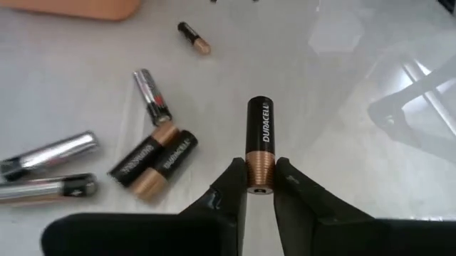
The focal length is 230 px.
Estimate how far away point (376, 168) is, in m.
0.16
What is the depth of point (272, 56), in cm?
21.4
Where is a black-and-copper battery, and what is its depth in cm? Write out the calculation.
Position in the image: (260, 143)
Endpoints: (246, 145), (274, 145)
Apparent span = 274 - 246 = 28 px
True span ≈ 1.3 cm
Distance from the camera = focal length · true span / apparent span = 230 · 1.3 / 28 = 10.7 cm
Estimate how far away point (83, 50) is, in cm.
20.2
